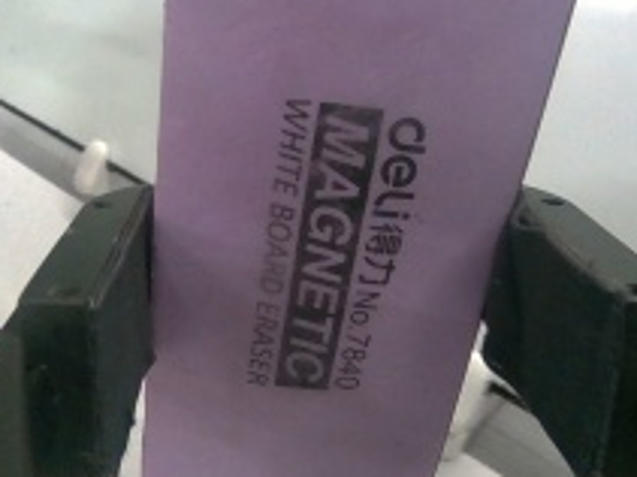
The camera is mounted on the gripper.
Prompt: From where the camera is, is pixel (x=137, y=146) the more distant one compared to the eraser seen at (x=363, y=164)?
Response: yes

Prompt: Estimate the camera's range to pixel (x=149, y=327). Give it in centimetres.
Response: 10.0 centimetres

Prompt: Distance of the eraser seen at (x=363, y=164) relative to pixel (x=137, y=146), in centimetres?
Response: 18.5 centimetres

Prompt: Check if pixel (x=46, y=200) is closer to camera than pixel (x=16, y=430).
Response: no

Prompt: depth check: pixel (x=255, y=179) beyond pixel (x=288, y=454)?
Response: no

